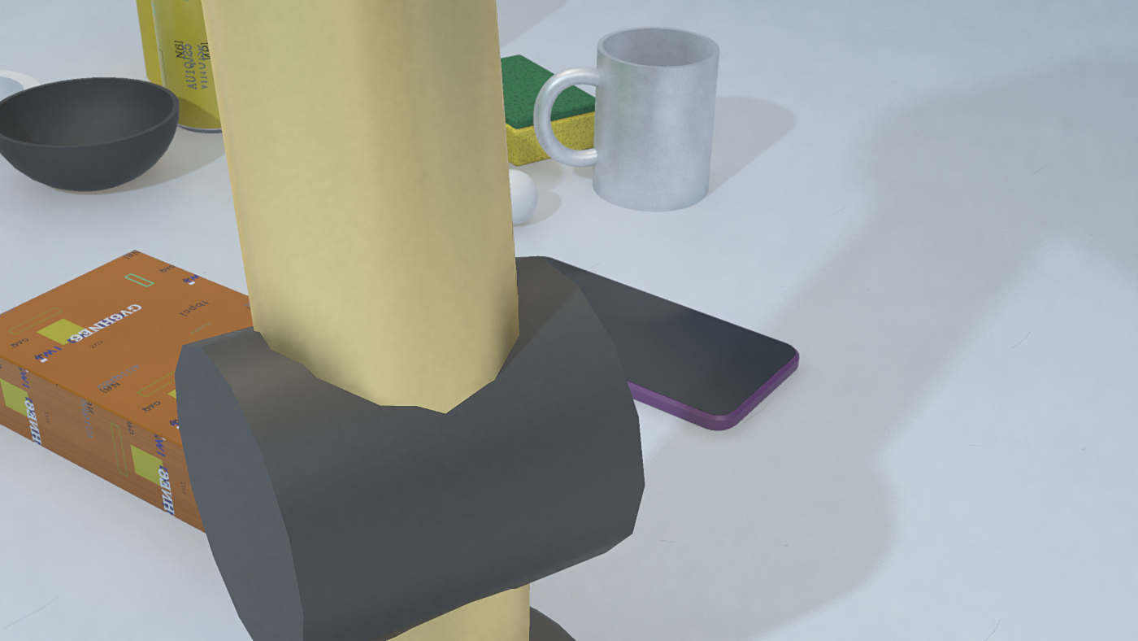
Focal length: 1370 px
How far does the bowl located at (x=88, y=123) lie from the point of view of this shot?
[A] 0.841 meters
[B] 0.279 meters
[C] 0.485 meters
A
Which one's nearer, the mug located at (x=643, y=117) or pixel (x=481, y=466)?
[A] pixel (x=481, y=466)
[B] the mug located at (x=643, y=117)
A
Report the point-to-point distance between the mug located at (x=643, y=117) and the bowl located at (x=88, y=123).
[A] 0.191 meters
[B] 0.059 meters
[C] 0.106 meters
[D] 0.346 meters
D
